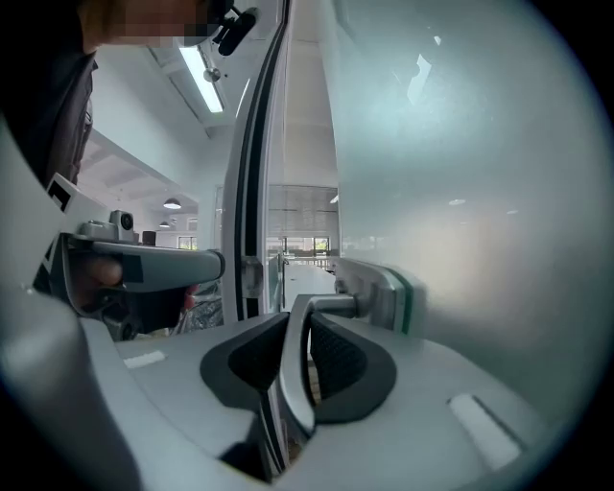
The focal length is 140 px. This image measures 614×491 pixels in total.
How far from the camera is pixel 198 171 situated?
276.7 centimetres

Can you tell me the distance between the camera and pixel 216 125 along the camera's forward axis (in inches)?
99.34

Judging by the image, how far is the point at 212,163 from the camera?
9.277 ft

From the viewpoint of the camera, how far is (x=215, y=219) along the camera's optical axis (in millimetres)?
2887

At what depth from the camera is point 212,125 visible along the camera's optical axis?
98.08 inches

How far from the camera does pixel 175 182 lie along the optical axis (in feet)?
7.166

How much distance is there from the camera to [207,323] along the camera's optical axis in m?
0.807

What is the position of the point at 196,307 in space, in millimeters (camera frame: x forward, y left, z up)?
(824, 753, -455)

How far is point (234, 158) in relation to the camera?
0.229 m

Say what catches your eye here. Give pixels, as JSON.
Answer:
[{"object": "lever", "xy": [298, 360]}, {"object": "lock plate", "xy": [382, 294]}]
